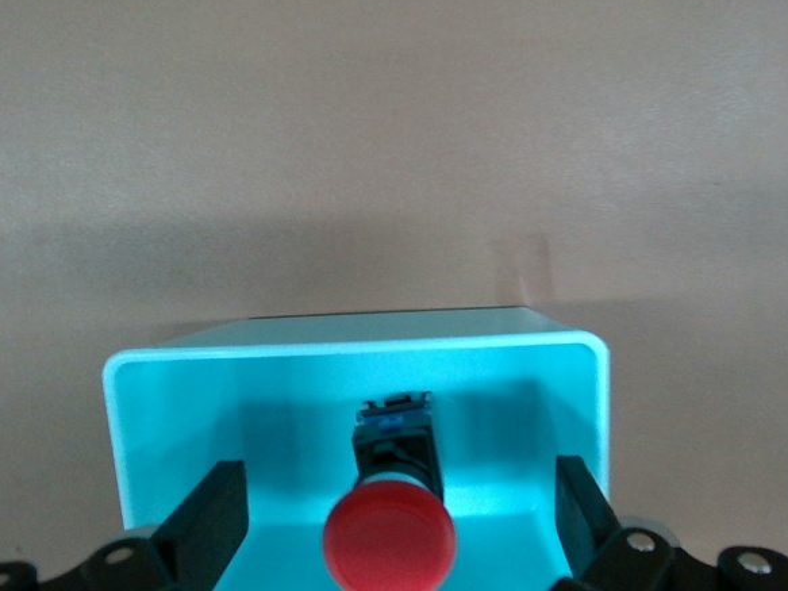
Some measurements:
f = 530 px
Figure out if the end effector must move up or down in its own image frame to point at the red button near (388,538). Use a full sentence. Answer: The gripper, to aim squarely at the red button near (388,538), must move in the image down.
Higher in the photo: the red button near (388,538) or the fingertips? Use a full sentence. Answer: In the photo, the fingertips appear higher than the red button near (388,538).
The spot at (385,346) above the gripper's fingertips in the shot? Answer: Yes.
